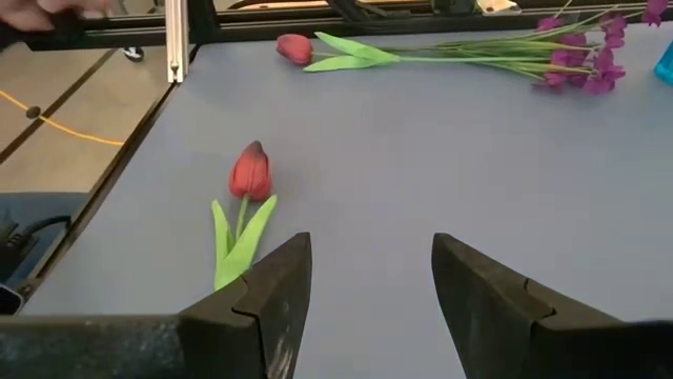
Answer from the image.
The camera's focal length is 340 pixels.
how far the red tulip at (250, 172) from gripper fingers The red tulip at (250, 172) is located 18.1 cm from the end effector's fingertips.
aim check on the stem at (246, 196), tolerance 4 cm No
Checking: how far is the stem at (246, 196) from my camera right now? The distance between the lens and the stem at (246, 196) is 27.0 cm.
